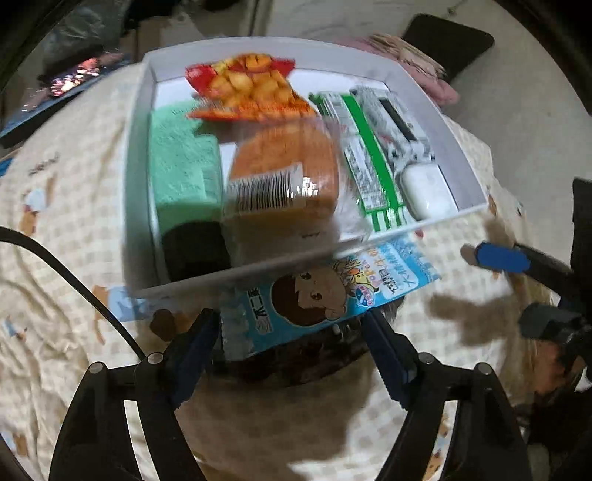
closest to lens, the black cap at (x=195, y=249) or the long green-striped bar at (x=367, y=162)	black cap
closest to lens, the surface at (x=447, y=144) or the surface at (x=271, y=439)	surface at (x=271, y=439)
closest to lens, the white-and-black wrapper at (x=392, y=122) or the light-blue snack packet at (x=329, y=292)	light-blue snack packet
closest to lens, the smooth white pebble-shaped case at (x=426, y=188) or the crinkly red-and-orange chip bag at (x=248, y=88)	crinkly red-and-orange chip bag
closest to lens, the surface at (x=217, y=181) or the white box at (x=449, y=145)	surface at (x=217, y=181)
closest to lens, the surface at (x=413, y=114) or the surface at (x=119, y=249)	surface at (x=119, y=249)
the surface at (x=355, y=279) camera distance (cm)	10.8
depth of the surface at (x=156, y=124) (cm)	11.8
